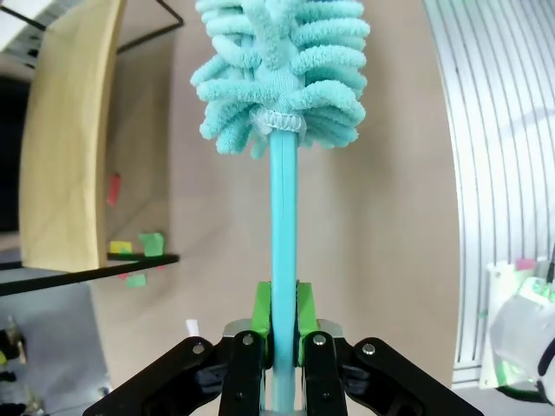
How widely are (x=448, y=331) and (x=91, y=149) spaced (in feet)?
1.613

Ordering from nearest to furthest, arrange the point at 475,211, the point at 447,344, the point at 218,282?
the point at 447,344, the point at 218,282, the point at 475,211

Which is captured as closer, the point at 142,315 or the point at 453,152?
the point at 453,152

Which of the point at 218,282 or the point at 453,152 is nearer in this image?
the point at 453,152

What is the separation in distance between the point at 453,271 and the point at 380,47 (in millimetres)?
316

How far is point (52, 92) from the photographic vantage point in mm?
340

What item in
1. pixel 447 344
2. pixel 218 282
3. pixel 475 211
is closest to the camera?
pixel 447 344

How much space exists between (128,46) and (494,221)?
0.750 metres

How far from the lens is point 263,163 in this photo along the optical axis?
42.2 cm

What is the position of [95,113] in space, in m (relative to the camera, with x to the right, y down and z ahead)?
(-0.214, -0.114, 0.308)

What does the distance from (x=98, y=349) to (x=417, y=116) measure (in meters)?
2.207

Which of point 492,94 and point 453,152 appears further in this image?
point 492,94

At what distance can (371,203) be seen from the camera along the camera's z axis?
382 mm

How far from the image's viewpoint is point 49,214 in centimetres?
32.8

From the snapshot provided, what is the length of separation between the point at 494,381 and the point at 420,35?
23.98 inches

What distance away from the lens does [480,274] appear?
1.523 feet

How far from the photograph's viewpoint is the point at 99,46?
12.40 inches

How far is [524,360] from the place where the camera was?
333mm

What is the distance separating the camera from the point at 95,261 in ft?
0.987

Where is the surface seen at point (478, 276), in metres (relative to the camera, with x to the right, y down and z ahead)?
(0.343, 0.112, 0.466)

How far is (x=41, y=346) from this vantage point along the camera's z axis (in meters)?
1.963

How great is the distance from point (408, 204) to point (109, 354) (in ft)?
1.908

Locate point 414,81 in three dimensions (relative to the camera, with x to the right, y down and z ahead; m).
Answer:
(0.177, -0.174, 0.368)
